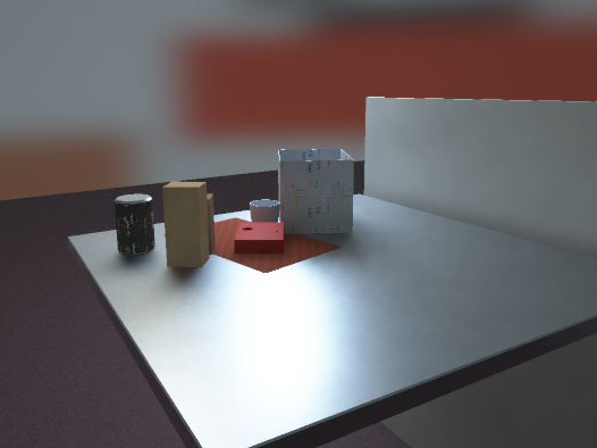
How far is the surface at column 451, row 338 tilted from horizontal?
0°
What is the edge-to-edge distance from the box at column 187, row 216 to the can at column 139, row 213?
6.3 cm
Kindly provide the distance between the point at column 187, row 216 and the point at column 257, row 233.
17.9 cm
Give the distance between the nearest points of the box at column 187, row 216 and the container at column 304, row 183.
21.2 cm
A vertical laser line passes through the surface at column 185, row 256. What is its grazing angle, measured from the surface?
0°
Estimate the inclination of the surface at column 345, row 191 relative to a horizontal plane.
90°
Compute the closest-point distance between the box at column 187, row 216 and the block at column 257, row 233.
5.4 cm
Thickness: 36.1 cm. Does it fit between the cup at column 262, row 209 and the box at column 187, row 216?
no
